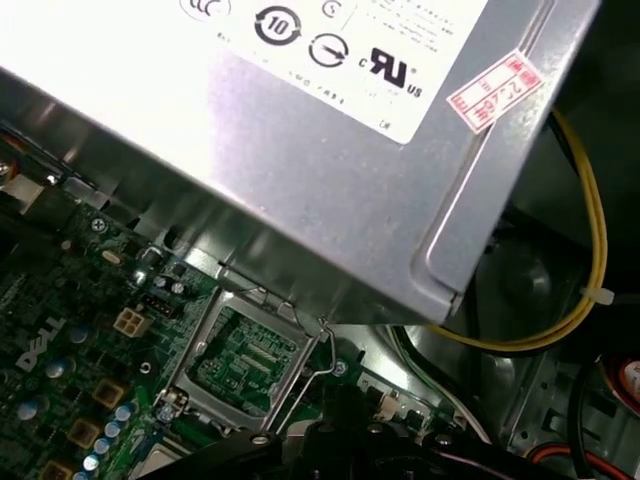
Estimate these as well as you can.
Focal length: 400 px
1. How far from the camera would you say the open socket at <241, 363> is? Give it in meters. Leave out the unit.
0.182
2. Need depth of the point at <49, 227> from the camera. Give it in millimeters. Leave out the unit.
177
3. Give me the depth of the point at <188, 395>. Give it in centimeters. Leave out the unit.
17.3
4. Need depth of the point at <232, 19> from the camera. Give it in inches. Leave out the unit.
2.2
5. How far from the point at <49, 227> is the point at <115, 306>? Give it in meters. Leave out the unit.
0.046
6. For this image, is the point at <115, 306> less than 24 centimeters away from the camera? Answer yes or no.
Yes.
